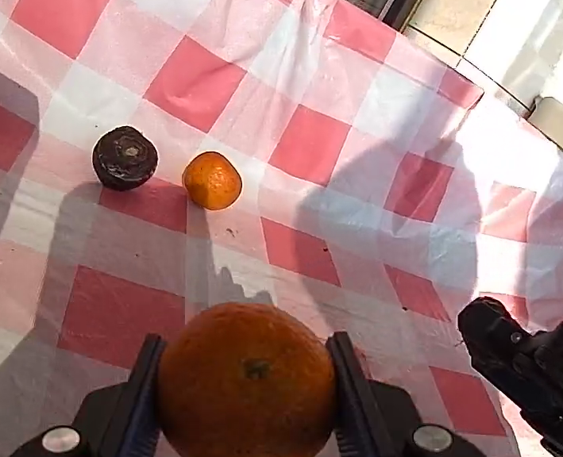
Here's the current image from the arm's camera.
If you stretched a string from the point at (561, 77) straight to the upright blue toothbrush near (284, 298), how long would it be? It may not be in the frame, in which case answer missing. missing
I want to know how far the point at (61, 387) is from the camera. approx. 6.5 inches
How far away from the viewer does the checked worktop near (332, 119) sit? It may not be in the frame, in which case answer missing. approx. 14.8 inches
